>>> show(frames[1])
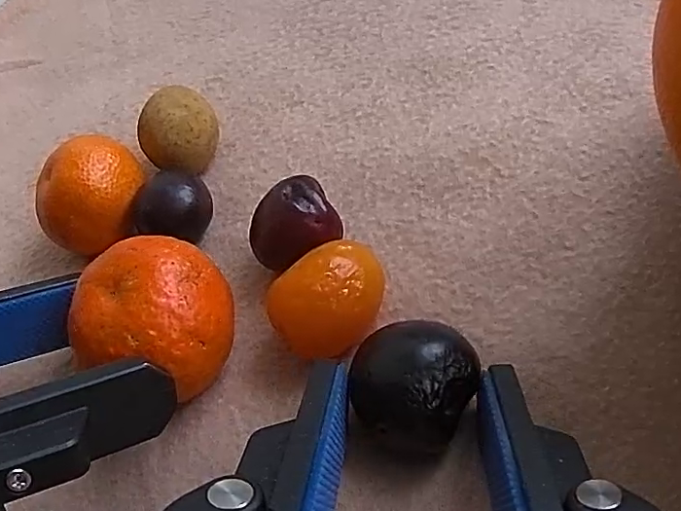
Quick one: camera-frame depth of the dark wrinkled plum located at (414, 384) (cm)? Approximately 11.2 centimeters
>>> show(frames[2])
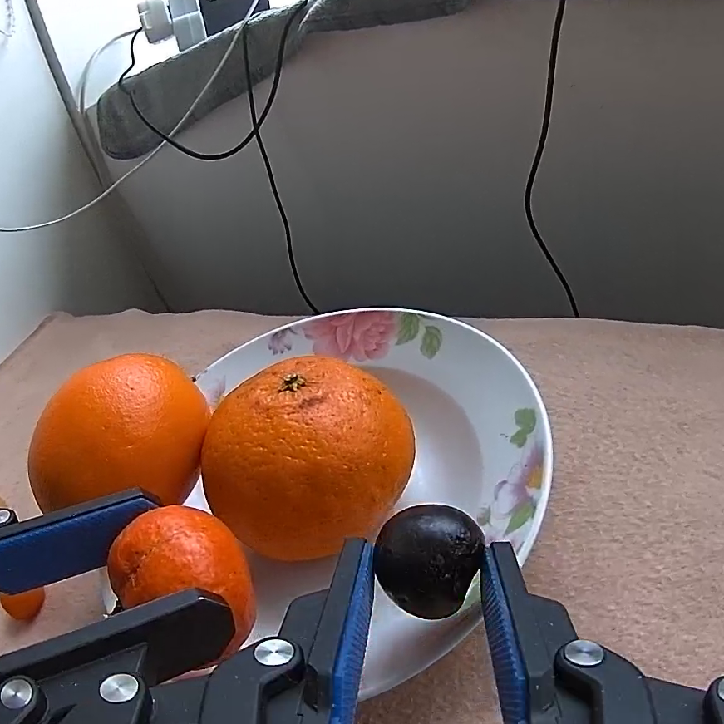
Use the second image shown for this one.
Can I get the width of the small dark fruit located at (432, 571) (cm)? Approximately 2.5 centimeters
